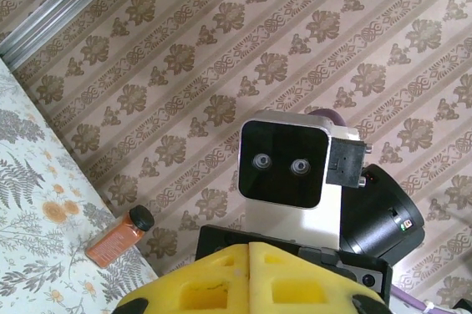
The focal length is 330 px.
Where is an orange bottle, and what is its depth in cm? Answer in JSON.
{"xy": [128, 230], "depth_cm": 49.3}
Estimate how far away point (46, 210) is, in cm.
49.5
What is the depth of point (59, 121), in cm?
71.9
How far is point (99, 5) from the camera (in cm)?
71.2
